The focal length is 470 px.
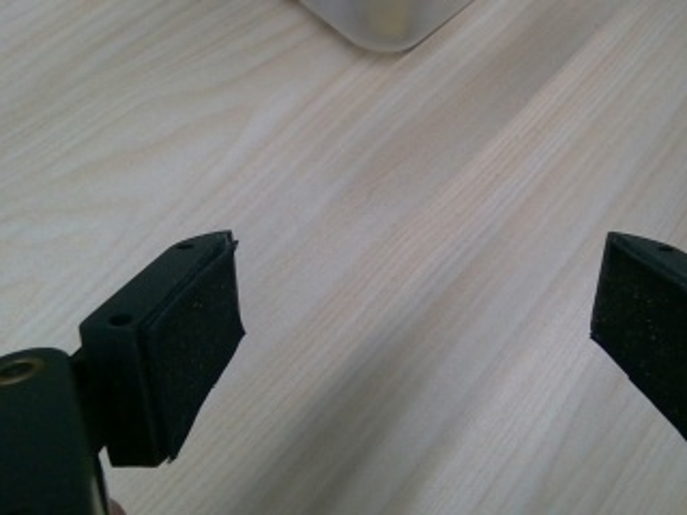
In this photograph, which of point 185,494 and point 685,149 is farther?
point 685,149

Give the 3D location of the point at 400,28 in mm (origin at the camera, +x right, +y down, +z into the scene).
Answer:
(23, -91, 183)

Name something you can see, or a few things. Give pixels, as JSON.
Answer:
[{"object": "clear container", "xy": [385, 22]}]

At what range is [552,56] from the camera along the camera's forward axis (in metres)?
0.21

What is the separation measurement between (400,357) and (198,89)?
129mm

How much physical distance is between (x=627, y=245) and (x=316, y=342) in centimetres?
9.9

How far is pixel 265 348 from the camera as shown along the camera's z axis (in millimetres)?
153

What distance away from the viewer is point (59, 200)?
6.56 inches

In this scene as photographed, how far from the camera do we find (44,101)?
180 mm

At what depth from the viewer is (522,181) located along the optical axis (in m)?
0.18

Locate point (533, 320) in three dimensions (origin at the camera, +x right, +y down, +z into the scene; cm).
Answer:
(6.9, 2.3, 16.3)

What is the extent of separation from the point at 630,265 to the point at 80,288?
0.16 m

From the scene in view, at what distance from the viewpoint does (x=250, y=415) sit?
14.6 cm

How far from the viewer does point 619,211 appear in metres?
0.18

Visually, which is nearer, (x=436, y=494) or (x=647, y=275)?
(x=647, y=275)

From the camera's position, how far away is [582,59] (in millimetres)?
212

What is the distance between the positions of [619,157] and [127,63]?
20.7cm
